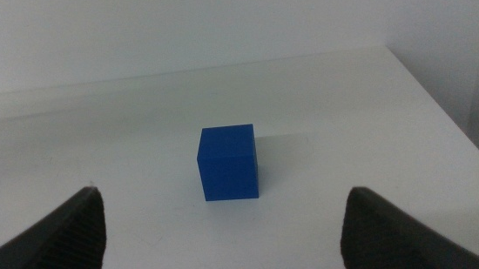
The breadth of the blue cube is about 49 millimetres.
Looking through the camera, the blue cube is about 330 millimetres away.
